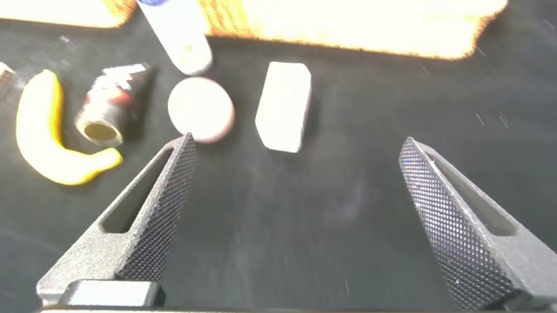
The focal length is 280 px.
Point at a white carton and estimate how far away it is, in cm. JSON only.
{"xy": [285, 105], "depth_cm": 28.5}
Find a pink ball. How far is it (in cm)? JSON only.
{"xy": [200, 108], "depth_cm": 29.5}
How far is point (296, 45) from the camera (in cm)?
36.9
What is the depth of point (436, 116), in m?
0.303
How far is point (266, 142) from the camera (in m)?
0.301
